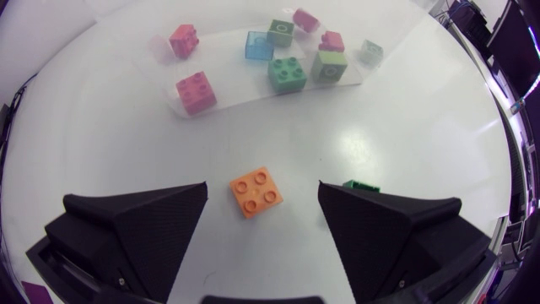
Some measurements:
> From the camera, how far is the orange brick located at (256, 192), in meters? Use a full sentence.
From the viewpoint of this photo, the orange brick located at (256, 192) is 0.141 meters away.
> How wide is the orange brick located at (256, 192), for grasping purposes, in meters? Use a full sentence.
A grasp on the orange brick located at (256, 192) requires a jaw opening of about 0.033 meters.
